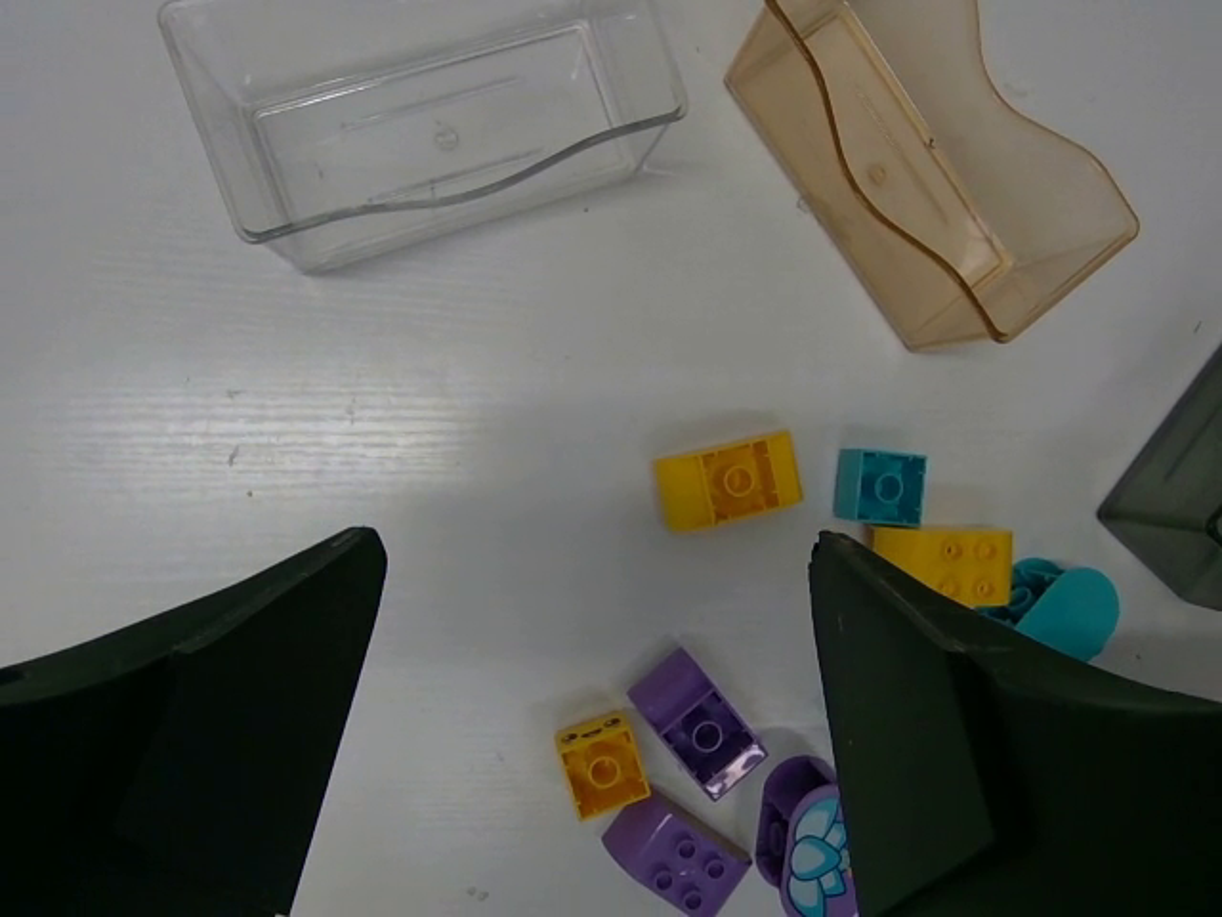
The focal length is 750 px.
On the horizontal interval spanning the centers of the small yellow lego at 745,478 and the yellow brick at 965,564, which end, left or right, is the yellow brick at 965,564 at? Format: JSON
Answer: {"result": "right"}
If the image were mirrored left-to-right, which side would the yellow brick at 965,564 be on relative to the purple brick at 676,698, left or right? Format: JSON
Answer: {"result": "left"}
